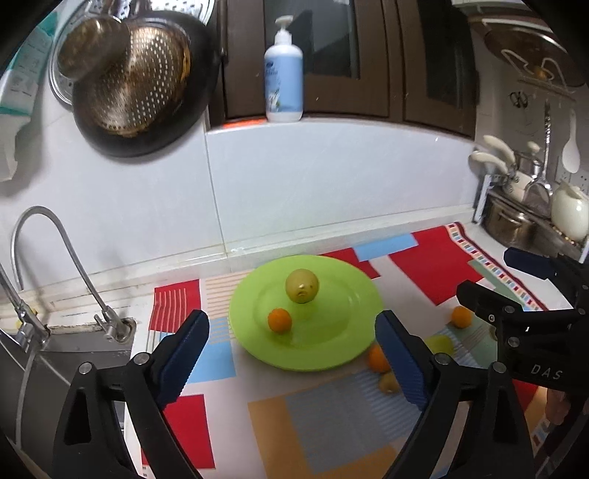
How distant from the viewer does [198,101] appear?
22.6 cm

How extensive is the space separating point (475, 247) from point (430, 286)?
0.798 ft

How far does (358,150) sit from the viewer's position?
0.351m

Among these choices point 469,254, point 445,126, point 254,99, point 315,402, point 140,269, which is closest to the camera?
point 315,402

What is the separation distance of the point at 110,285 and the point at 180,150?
0.928 ft

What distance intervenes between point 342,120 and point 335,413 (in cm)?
43.6

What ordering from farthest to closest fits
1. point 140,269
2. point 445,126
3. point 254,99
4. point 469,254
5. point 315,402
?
point 445,126, point 469,254, point 140,269, point 254,99, point 315,402

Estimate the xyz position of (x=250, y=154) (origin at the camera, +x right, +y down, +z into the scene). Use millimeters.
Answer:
(-61, -141, 308)

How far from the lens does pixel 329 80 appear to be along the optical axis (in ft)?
1.085

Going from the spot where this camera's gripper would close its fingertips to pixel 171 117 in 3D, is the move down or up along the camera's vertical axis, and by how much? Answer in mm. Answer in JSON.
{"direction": "up", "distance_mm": 199}

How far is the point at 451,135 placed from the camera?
42.0cm

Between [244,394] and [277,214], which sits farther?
[277,214]

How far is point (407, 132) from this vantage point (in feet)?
1.165

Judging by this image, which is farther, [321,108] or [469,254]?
[469,254]

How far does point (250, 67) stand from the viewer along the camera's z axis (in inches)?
11.12

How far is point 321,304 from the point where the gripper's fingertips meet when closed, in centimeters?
20.6

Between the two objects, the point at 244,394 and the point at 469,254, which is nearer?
the point at 244,394

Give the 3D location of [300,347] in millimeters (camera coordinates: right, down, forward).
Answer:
(10, 121, 264)

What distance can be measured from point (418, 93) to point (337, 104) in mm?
229

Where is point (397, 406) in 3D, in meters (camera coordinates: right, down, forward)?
(0.117, 0.175, 0.187)

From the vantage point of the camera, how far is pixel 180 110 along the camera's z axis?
0.708ft

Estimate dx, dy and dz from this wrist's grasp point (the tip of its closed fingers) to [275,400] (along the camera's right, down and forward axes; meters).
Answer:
(-0.018, 0.132, 0.080)

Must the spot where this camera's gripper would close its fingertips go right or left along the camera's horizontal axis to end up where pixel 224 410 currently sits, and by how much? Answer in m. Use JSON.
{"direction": "left", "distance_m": 0.075}

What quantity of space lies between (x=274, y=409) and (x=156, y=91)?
0.389 m

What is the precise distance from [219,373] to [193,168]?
0.917 feet

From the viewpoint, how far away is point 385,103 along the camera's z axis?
1.237 feet

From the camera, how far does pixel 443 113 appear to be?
416 mm
